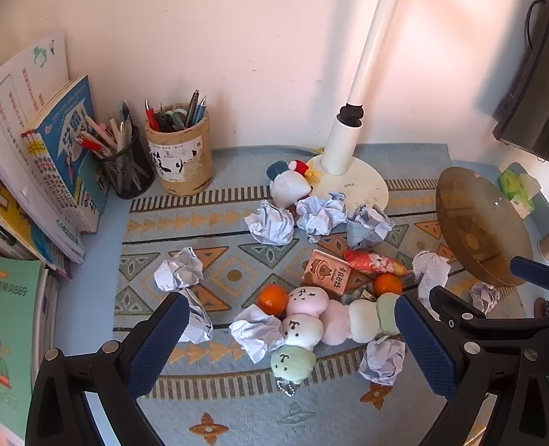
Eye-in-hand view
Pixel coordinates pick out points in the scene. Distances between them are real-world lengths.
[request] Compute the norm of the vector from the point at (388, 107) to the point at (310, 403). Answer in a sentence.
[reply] The direct distance between the point at (388, 107) and the point at (310, 403) works out to 49.4 centimetres.
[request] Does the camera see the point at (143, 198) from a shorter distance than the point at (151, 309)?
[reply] No
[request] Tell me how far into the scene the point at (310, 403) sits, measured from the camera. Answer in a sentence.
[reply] The z-distance from the camera to the point at (310, 403) is 22.1 centimetres.
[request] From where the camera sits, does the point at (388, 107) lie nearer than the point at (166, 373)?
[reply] No
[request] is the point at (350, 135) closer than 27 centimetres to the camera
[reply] No
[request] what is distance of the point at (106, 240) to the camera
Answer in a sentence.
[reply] The distance between the camera and the point at (106, 240) comes out to 32.1 centimetres.
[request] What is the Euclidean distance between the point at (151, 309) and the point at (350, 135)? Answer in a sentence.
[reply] The actual distance between the point at (151, 309) and the point at (350, 135) is close to 37.2 centimetres.
